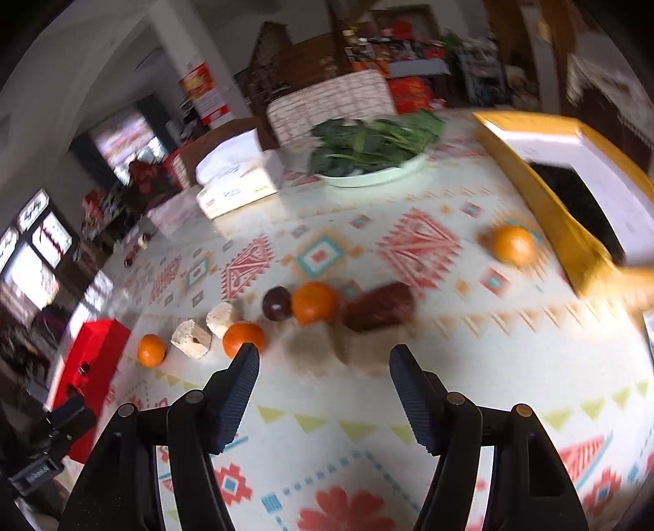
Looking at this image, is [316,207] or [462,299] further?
[316,207]

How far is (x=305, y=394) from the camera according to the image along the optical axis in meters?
0.154

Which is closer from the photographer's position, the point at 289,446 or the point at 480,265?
the point at 289,446

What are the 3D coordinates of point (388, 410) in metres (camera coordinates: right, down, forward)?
(0.038, 0.074, 0.129)

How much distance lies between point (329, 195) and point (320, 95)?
0.606 meters

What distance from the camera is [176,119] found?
15.552 feet

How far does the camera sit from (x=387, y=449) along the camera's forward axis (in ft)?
0.372

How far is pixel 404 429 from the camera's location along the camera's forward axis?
0.118 meters

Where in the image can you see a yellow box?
[540,186]

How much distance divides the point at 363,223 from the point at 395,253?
0.194 feet

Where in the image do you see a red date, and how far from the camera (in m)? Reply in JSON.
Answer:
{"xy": [378, 307], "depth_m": 0.146}

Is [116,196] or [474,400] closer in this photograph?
[474,400]

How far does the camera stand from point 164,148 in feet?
15.226

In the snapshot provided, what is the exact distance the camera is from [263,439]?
0.141 metres

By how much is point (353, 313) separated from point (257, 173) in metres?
0.292

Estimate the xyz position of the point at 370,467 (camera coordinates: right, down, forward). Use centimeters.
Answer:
(2.6, 10.2, 11.0)

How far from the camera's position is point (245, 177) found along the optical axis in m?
0.351

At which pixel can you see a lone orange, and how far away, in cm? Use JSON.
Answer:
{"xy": [512, 244], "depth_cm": 13.4}

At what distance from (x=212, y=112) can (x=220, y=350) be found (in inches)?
109.85

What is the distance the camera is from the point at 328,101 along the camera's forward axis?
66.6 cm
